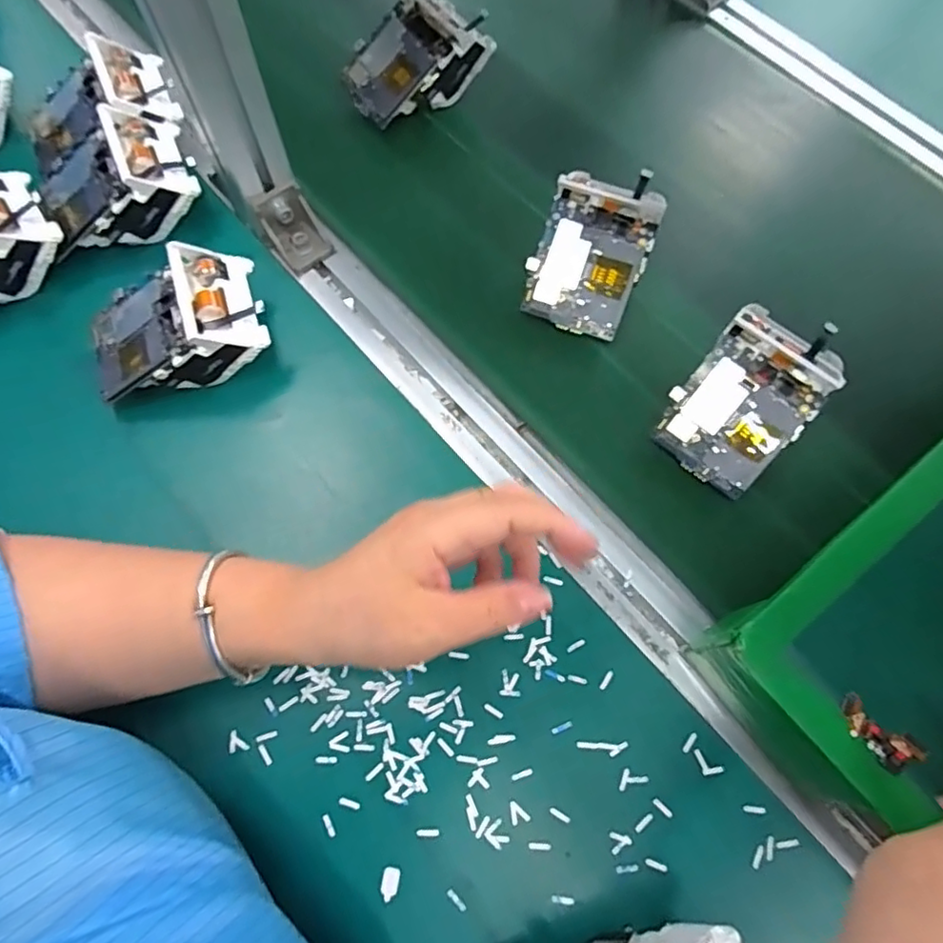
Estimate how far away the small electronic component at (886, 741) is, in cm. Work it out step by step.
Endpoints: (846, 694), (919, 762)
Physical span ≈ 4.3 cm
Span in the image = √((919 − 846)² + (762 − 694)²) = 100 px
Focal length ≈ 600 px
Depth = focal length × physical span / span in the image = 600 × 4.3 / 100 = 25.8 cm
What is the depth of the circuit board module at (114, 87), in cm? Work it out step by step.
Endpoints: (30, 127), (163, 73)
Physical span ≈ 10.9 cm
Span in the image = √((163 − 30)² + (127 − 73)²) = 144 px
Depth = focal length × physical span / span in the image = 600 × 10.9 / 144 = 45.4 cm
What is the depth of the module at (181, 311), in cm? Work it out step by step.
Endpoints: (91, 331), (269, 331)
Physical span ≈ 11.6 cm
Span in the image = 269 − 91 = 178 px
Depth = focal length × physical span / span in the image = 600 × 11.6 / 178 = 39.1 cm
